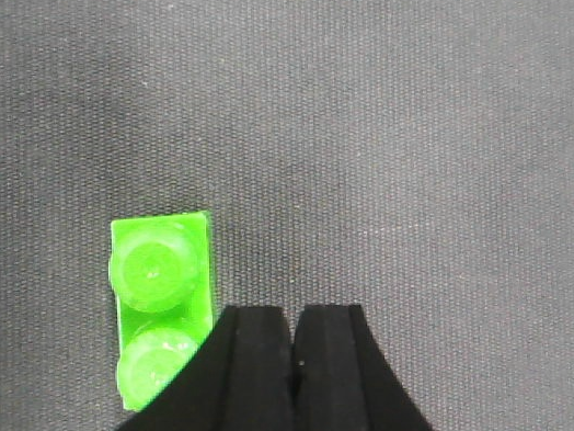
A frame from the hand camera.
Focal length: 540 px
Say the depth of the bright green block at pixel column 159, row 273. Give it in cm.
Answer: 16.6
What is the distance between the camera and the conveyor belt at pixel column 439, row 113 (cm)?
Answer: 22.7
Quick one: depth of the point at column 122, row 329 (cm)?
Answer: 18.3
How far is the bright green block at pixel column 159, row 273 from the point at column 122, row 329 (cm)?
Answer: 3.2
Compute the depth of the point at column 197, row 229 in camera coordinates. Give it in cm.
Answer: 18.6
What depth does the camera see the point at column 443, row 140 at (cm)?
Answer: 22.8
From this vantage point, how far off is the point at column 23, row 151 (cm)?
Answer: 21.4
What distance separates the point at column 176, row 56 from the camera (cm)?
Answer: 22.0
